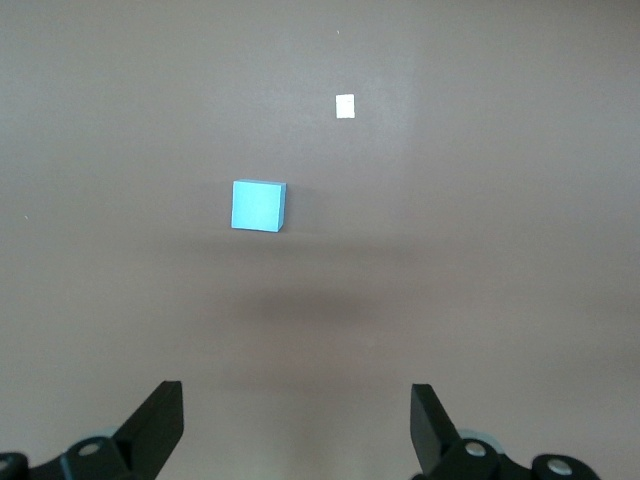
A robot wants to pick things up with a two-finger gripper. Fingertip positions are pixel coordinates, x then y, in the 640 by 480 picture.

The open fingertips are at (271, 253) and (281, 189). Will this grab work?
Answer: No

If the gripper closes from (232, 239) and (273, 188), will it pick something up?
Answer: No

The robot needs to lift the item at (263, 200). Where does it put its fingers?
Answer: [[229, 200], [290, 207]]

